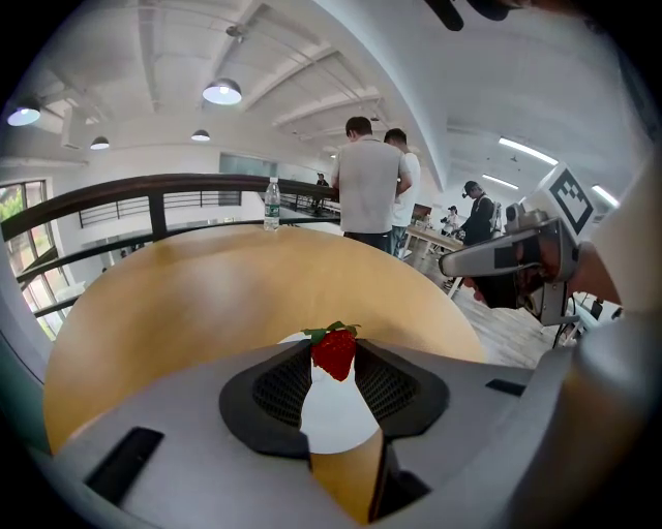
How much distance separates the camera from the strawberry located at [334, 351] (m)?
The camera is 0.10 m from the strawberry located at [334, 351].
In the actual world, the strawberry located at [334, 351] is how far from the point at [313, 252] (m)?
Roughly 0.43 m in a straight line.
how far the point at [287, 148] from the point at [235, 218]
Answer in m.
About 3.58 m, straight-line.
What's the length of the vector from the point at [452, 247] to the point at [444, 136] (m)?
I get 3.64 m.
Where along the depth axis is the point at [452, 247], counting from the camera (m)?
About 1.46 m.
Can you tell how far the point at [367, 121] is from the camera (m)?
Its depth is about 0.86 m.
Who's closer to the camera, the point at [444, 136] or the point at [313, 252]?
The point at [313, 252] is closer to the camera.
